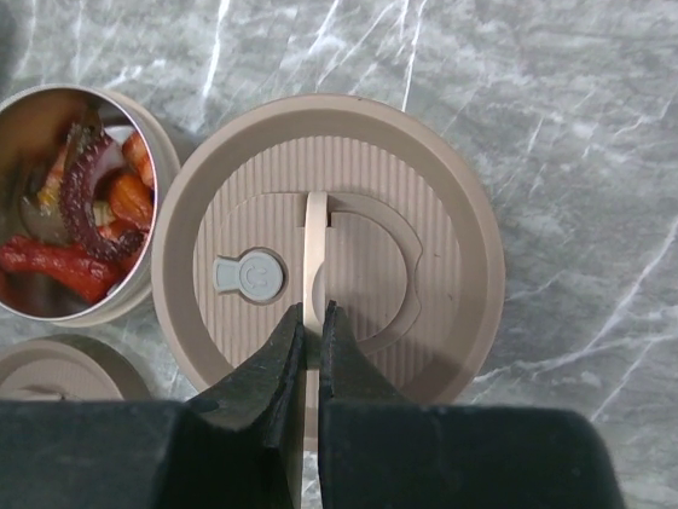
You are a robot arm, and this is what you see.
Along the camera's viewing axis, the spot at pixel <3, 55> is 28.7 cm out.
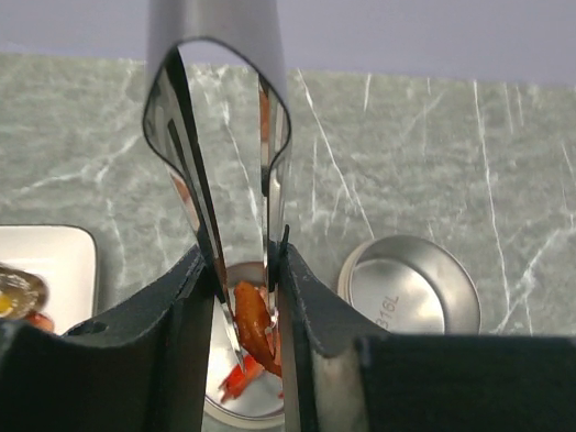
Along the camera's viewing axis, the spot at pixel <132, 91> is 44.0 cm out.
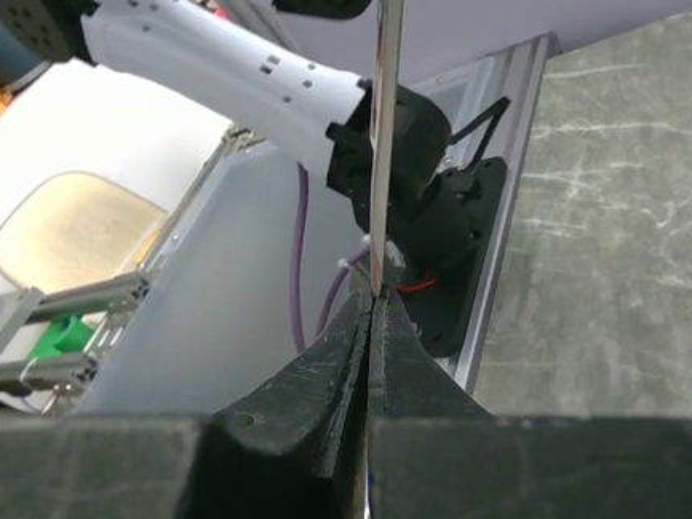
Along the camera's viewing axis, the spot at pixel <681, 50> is 50.2 cm out.
